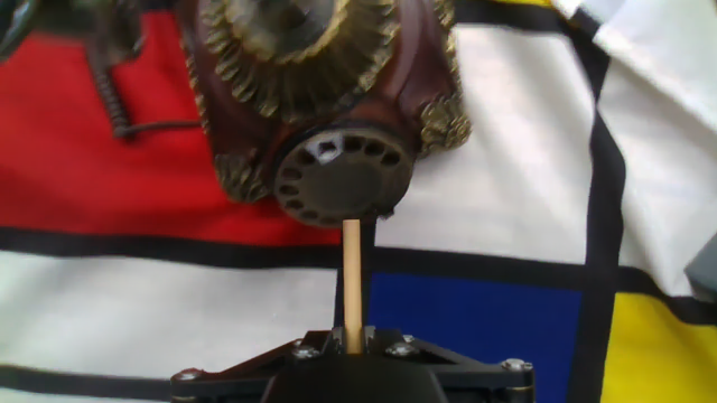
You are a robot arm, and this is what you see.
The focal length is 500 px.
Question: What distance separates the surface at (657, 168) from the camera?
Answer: Approximately 36.8 cm

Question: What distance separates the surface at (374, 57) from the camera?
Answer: Approximately 26.5 cm

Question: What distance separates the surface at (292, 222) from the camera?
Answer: Approximately 38.5 cm

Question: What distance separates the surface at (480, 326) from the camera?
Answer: Approximately 39.1 cm

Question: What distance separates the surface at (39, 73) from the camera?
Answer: Approximately 38.0 cm

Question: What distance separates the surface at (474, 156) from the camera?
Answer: Approximately 37.5 cm

